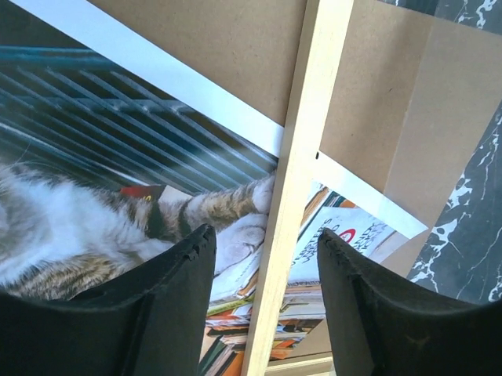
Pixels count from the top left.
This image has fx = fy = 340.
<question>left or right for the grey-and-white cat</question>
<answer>Left</answer>
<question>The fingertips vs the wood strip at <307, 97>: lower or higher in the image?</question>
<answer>Lower</answer>
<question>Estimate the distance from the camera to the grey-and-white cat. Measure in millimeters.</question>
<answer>182mm</answer>
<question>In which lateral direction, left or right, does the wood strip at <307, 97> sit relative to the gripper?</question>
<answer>Right</answer>
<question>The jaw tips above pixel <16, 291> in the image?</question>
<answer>Yes</answer>
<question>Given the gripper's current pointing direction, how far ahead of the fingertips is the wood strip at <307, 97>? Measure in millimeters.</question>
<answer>64mm</answer>
